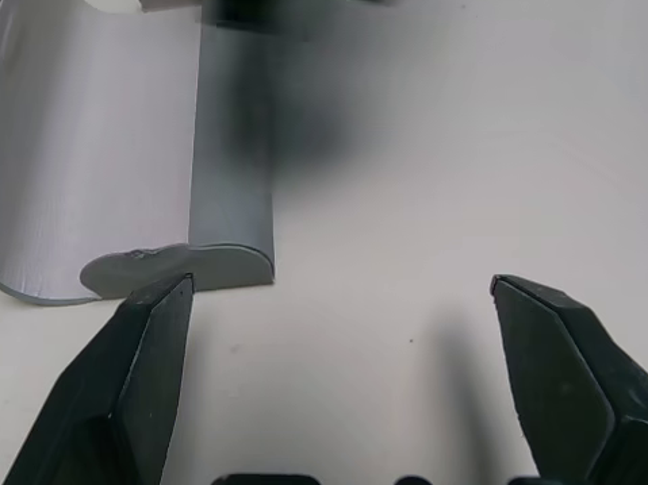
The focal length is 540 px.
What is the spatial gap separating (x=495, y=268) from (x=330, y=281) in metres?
0.050

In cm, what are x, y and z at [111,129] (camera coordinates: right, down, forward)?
(-8.3, -4.5, 20.7)

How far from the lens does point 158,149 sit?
7.89 inches

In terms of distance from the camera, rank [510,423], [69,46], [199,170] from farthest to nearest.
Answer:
[69,46], [199,170], [510,423]

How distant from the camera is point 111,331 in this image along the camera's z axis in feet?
0.302

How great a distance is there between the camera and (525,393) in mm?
106

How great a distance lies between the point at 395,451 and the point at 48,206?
142 millimetres

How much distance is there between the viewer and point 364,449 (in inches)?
5.45

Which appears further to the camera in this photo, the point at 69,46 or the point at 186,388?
the point at 69,46

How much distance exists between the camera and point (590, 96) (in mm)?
198

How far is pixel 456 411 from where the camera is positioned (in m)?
0.142

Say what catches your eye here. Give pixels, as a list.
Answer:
- grey glasses case [75, 162]

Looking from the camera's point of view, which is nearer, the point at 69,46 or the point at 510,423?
the point at 510,423

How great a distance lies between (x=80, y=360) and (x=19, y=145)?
0.118 metres

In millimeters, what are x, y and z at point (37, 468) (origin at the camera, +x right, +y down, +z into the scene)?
(-37, 29, 67)

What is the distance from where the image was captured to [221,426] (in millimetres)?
144

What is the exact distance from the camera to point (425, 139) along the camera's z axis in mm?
193

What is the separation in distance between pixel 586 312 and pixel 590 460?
2.7cm
